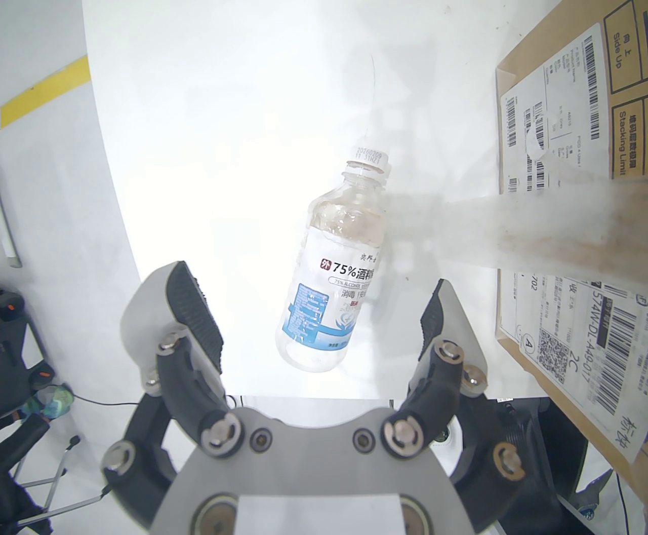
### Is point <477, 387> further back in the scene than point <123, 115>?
no

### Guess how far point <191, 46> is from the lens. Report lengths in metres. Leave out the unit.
0.204

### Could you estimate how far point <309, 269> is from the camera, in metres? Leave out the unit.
0.178

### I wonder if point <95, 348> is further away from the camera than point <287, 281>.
yes

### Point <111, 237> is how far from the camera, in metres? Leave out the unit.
1.003

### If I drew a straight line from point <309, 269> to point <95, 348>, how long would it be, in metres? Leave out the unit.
1.566

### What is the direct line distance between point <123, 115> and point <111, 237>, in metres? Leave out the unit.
1.031

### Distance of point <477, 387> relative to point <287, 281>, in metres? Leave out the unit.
0.191

